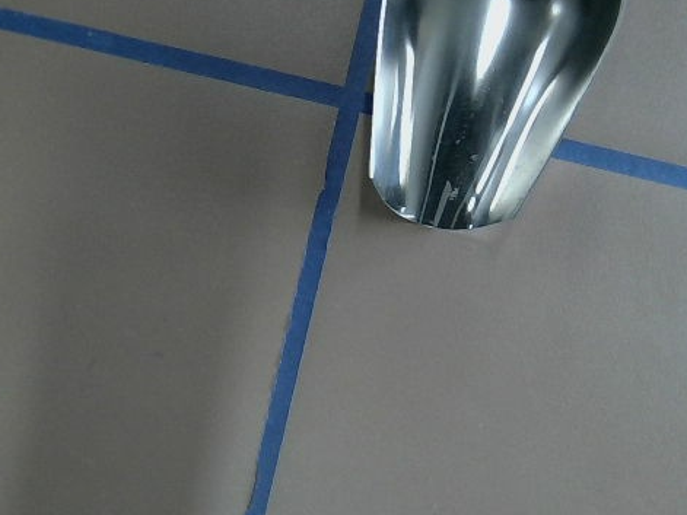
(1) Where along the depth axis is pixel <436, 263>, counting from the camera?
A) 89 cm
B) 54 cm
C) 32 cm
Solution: C) 32 cm
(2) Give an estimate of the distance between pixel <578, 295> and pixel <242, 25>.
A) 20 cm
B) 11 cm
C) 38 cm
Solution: A) 20 cm
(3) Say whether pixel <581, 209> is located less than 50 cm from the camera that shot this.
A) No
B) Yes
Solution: B) Yes
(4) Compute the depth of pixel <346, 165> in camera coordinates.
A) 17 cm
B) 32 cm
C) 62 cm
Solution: B) 32 cm
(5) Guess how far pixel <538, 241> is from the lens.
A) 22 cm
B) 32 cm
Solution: B) 32 cm
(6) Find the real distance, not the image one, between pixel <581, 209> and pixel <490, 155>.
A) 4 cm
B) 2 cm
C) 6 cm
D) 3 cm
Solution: C) 6 cm
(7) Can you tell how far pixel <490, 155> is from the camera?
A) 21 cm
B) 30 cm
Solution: B) 30 cm
